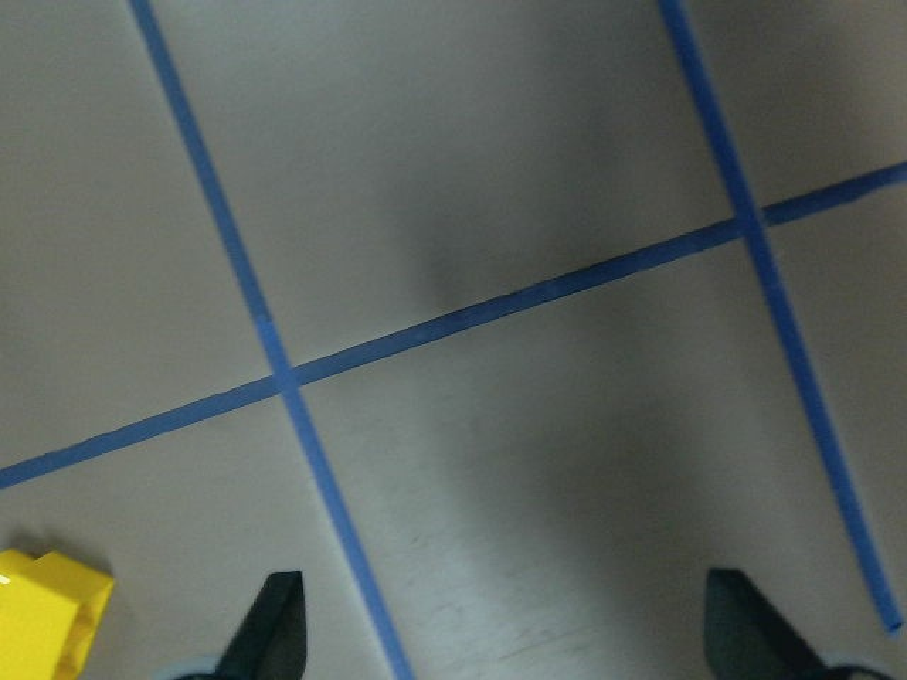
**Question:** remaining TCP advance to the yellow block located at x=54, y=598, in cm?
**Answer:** 14.4 centimeters

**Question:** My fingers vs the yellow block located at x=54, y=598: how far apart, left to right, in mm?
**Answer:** Left by 207 millimeters

